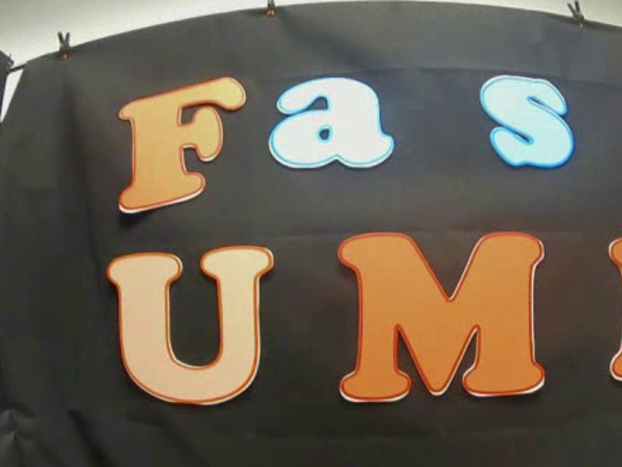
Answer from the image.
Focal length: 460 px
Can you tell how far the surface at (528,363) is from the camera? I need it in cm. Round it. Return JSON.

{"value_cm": 63}

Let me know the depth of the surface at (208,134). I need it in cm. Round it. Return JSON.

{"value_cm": 79}

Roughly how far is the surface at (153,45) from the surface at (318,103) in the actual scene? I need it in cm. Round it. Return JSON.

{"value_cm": 43}

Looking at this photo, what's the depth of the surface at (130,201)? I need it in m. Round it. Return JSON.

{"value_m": 0.76}

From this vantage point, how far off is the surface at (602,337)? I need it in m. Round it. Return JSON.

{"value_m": 0.63}

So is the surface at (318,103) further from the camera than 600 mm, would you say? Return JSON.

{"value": true}

